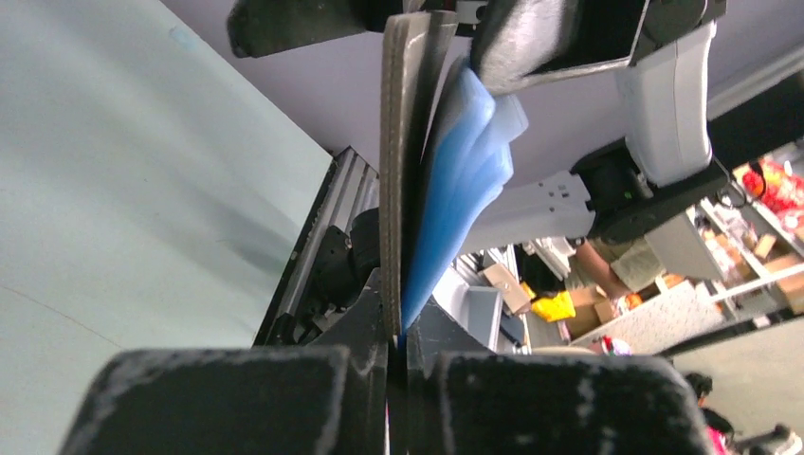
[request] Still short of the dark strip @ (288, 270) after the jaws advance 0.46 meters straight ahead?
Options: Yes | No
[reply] No
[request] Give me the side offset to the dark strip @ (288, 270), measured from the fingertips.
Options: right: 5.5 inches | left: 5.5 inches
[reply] left: 5.5 inches
